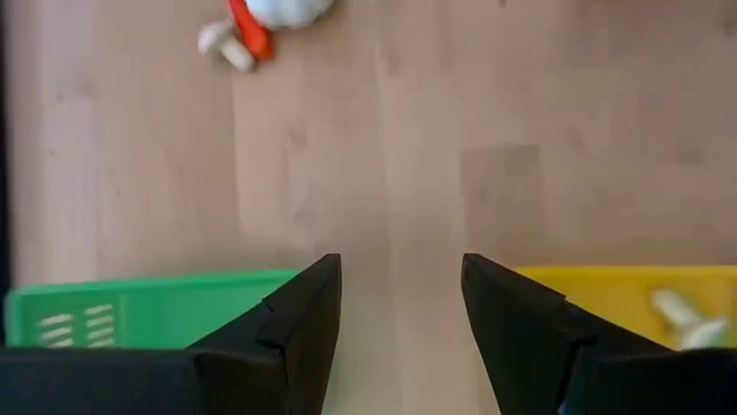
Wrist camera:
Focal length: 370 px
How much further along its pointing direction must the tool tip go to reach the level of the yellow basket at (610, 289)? ~9.5 centimeters
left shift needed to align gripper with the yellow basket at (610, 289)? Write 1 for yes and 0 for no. 0
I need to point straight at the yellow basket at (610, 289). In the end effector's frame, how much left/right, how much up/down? 13.2 centimeters right and 6.4 centimeters down
